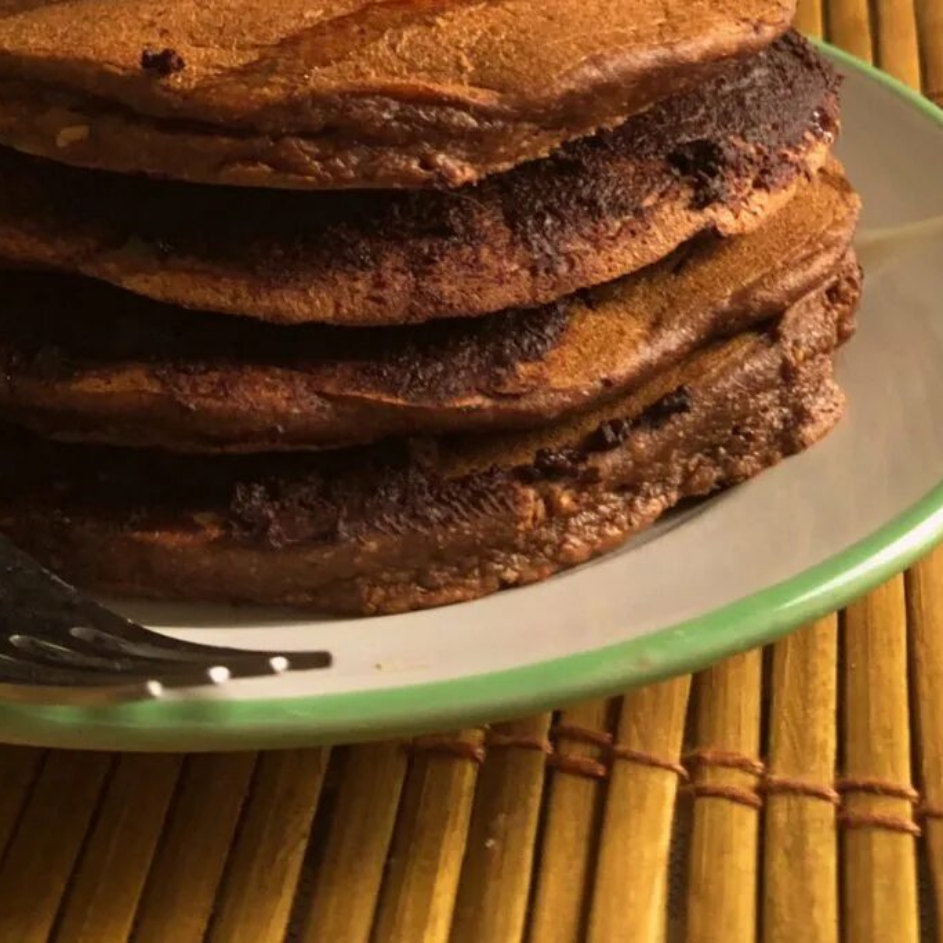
(1) From where this photo was taken, how far away is the bottom pancake seen at [401, 485]?
Solution: About 28.8 cm.
(2) What's the range from the camera to the spot at [205, 333]?
Solution: About 28.9 cm.
(3) Do you think the spot at [802, 104] or the spot at [737, 624] is closer to the camera?
Solution: The spot at [737, 624].
(4) From this vantage point, how far off is the top pancake seen at [314, 32]?
Solution: About 28.7 cm.
